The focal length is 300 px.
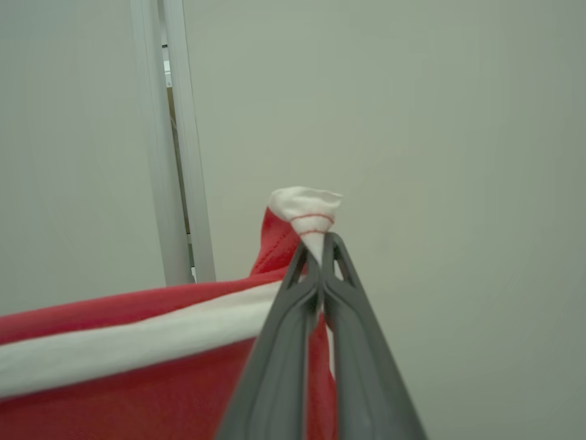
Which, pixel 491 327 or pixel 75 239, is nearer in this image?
pixel 491 327

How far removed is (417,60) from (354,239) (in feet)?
0.965

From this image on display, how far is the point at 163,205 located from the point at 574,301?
0.676 m

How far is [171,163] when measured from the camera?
487 millimetres

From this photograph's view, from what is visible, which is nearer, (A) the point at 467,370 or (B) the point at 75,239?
(A) the point at 467,370

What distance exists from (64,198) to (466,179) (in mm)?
637

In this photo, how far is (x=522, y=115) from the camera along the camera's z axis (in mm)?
443

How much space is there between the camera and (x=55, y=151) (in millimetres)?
493

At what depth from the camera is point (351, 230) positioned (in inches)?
18.21

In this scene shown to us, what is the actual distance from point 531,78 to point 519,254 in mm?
277

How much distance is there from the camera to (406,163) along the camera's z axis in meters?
0.456

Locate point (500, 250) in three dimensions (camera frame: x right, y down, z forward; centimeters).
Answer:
(32.6, 4.9, 45.1)

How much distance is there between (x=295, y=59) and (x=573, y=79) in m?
0.440

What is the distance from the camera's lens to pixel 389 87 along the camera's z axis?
45.5cm

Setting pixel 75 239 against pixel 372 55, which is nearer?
pixel 372 55

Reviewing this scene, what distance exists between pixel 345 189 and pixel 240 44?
0.918ft

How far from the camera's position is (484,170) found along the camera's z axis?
45.0cm

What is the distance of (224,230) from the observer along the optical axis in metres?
0.475

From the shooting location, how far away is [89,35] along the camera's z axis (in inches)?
19.22

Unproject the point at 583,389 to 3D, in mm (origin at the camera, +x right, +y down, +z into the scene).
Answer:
(477, 279, 448)

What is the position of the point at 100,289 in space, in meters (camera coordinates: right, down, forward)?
(-0.307, 0.111, 0.494)
